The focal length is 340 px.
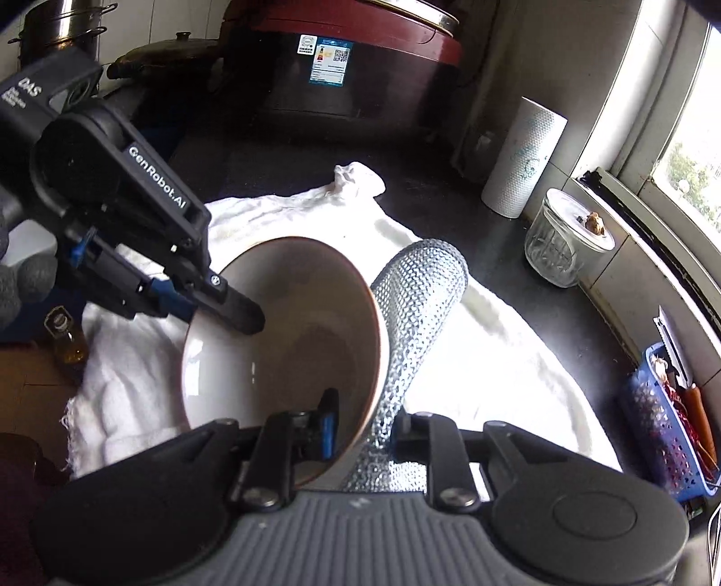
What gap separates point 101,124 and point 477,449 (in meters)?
0.163

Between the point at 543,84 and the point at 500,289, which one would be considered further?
the point at 543,84

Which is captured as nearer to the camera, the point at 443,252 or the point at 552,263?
the point at 443,252

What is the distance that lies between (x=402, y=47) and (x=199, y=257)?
1.316 feet

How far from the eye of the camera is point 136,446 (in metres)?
0.143

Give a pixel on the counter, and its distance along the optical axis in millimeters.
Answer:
(496, 253), 366 millimeters

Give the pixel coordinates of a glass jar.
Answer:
[563,239]

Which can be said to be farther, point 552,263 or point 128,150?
point 552,263

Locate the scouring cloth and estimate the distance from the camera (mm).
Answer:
(419,316), 138 mm

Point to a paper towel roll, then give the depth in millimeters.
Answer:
[523, 162], 382 millimeters

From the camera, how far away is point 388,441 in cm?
10.4

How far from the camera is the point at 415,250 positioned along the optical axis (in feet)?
0.517

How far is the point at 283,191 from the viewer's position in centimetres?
34.5

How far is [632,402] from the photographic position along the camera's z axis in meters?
0.231

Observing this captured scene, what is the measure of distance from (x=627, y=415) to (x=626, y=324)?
13.5 centimetres

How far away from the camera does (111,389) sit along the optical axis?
16.0 cm

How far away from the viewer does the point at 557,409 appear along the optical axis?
226 millimetres

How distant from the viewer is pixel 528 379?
0.240 metres

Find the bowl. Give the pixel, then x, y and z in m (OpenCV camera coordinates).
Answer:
(289, 334), at (-0.035, 0.008, 0.160)

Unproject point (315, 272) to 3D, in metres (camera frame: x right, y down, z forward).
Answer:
(-0.018, -0.018, 0.134)

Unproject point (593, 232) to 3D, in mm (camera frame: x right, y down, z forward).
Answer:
(254, -92, 294)

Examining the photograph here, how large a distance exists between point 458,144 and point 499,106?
0.336ft
